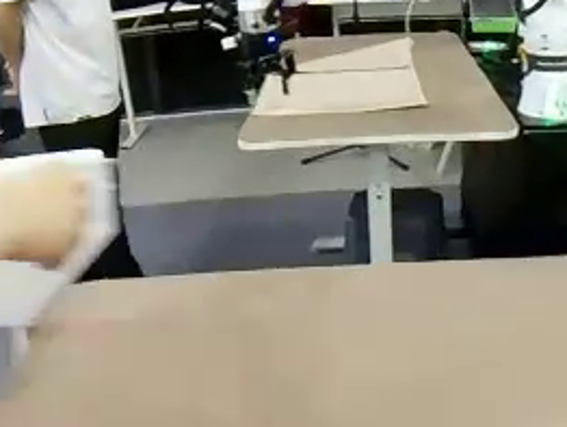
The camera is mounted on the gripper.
What's the range from the camera to pixel (217, 81) in centimeters? Round it. Don't use digits.
Answer: four hundred fifty-eight centimetres
Checking: how far is pixel (355, 137) from my camera right now in centimeters? Round it. Don't use digits.
Answer: one hundred fifty-eight centimetres
Find which of pixel (431, 109) and pixel (68, 423) lies farther from the camera.
Answer: pixel (431, 109)
Along the viewing direction, how far away is pixel (345, 44) in centimeters? Round it. Don't use digits.
Answer: two hundred forty-three centimetres
Would you say pixel (368, 354) lies more than 100 centimetres from where the camera is? True or false?
Answer: false
What is the depth value of pixel (20, 55) in centimeters? Round it. Don't use digits.
Answer: two hundred twenty-two centimetres
How far apart, point to point, are pixel (68, 423) and pixel (355, 137) in centimeters? Round it. Don't use digits.
Answer: one hundred seven centimetres
